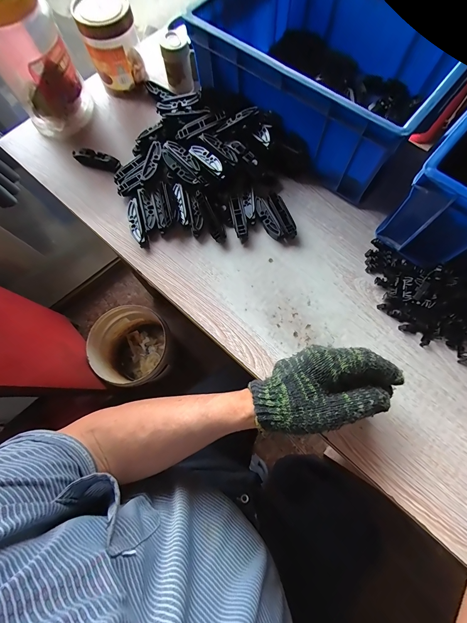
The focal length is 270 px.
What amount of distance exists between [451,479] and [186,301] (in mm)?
380

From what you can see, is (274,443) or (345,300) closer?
(345,300)

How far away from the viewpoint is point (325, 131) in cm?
35.8

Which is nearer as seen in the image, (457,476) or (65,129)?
(457,476)

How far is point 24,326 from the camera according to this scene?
76.3 centimetres

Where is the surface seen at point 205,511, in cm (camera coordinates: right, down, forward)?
(-3.4, 24.3, 33.2)

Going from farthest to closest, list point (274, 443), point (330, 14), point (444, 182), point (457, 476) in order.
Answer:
point (274, 443), point (330, 14), point (457, 476), point (444, 182)

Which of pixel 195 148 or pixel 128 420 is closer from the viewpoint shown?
pixel 128 420

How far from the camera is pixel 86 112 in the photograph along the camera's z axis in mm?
486

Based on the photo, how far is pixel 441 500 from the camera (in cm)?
30.5

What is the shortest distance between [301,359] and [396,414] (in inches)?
6.17

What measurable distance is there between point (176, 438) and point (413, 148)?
0.488 meters

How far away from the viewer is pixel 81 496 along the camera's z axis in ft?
0.872

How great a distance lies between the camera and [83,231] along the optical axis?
1187 mm

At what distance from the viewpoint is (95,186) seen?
1.538 feet

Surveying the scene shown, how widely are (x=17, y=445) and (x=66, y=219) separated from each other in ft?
3.622

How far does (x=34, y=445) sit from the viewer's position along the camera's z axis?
10.81 inches

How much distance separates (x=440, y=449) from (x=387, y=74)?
1.914 ft

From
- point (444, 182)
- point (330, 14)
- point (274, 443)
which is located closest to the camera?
point (444, 182)

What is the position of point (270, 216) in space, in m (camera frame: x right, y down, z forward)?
(0.054, -0.140, 0.400)

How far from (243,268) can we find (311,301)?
10.8 centimetres

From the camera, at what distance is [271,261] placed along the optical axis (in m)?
0.399

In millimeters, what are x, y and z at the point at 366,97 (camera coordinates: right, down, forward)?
(222, -357, 455)
